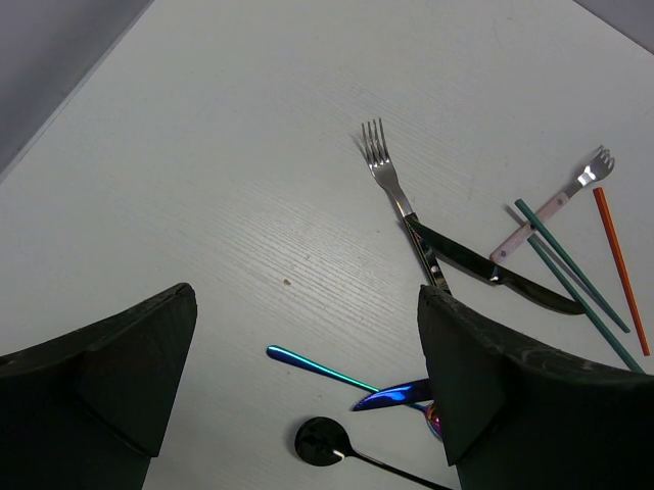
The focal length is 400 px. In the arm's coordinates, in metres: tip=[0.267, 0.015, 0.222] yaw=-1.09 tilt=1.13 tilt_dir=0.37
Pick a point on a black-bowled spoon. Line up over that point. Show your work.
Black-bowled spoon: pixel (323, 444)
Spot straight below the gripper: (257, 322)
Error right in the picture ≈ 0.057 m
Error up in the picture ≈ -0.100 m
Picture right, in the arm's axes = (cos(yaw), sin(yaw)) = (cos(-1.09), sin(-1.09)) = (0.462, -0.887)
Picture up, in the arm's axes = (-sin(yaw), cos(yaw)) = (0.887, 0.462)
Move = error right · picture right + error up · picture up = 0.057 · (0.462, -0.887) + (-0.100) · (0.887, 0.462) = (-0.062, -0.097) m
Goal = tip + move = (0.267, 0.015) + (-0.062, -0.097) = (0.205, -0.082) m
Distance to move = √((-0.062)² + (-0.097)²) = 0.115 m
Already lined up (within 0.02 m)? 0.115 ≥ 0.02, so no
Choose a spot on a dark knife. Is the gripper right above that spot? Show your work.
Dark knife: pixel (446, 247)
Spot straight below the gripper: (257, 322)
Error right in the picture ≈ 0.178 m
Error up in the picture ≈ 0.074 m
Picture right, in the arm's axes = (cos(yaw), sin(yaw)) = (cos(-1.09), sin(-1.09)) = (0.462, -0.887)
Picture up, in the arm's axes = (-sin(yaw), cos(yaw)) = (0.887, 0.462)
Move = error right · picture right + error up · picture up = 0.178 · (0.462, -0.887) + 0.074 · (0.887, 0.462) = (0.148, -0.124) m
Goal = tip + move = (0.267, 0.015) + (0.148, -0.124) = (0.415, -0.109) m
Distance to move = √(0.148² + (-0.124)²) = 0.193 m
Lined up (within 0.02 m)? 0.193 ≥ 0.02, so no
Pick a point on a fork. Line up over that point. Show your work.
Fork: pixel (598, 168)
Spot straight below the gripper: (257, 322)
Error right in the picture ≈ 0.369 m
Error up in the picture ≈ 0.174 m
Picture right, in the arm's axes = (cos(yaw), sin(yaw)) = (cos(-1.09), sin(-1.09)) = (0.462, -0.887)
Picture up, in the arm's axes = (-sin(yaw), cos(yaw)) = (0.887, 0.462)
Move = error right · picture right + error up · picture up = 0.369 · (0.462, -0.887) + 0.174 · (0.887, 0.462) = (0.325, -0.247) m
Goal = tip + move = (0.267, 0.015) + (0.325, -0.247) = (0.592, -0.232) m
Distance to move = √(0.325² + (-0.247)²) = 0.408 m
Already lined up (within 0.02 m)? 0.408 ≥ 0.02, so no
